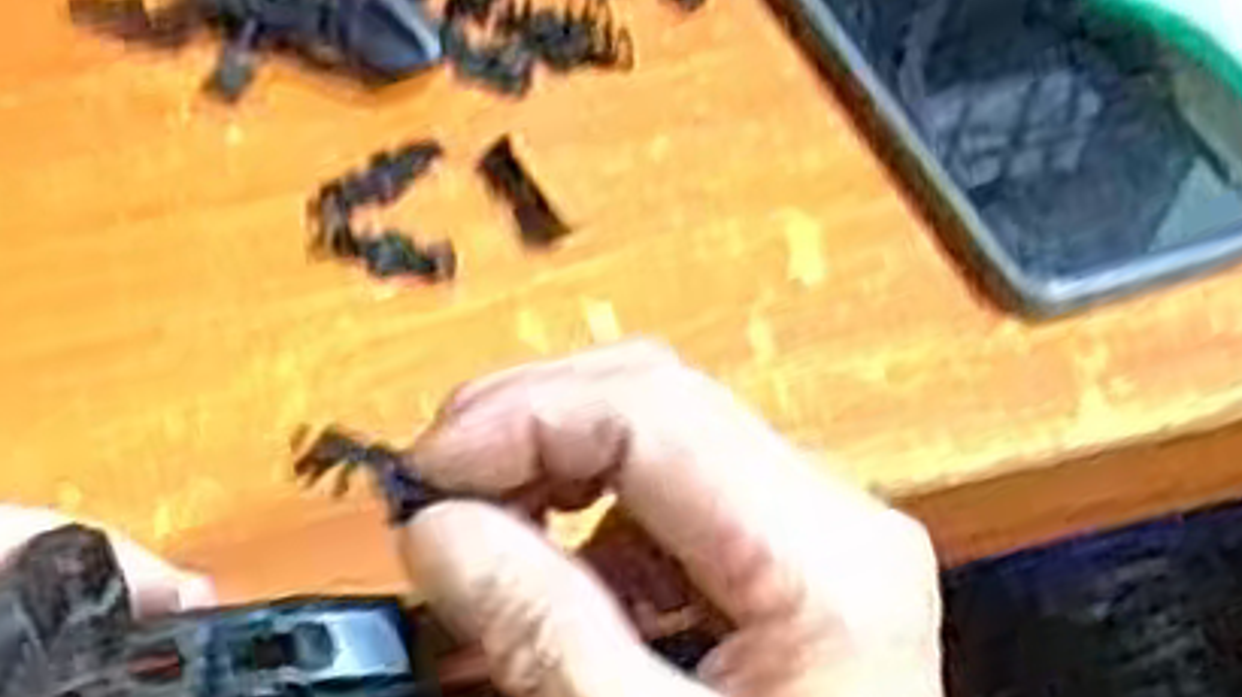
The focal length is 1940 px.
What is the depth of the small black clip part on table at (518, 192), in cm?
48.4
